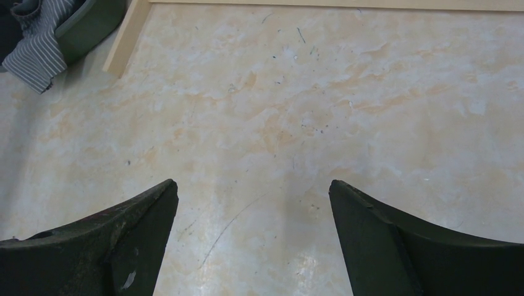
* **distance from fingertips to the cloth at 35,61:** 42.8 centimetres
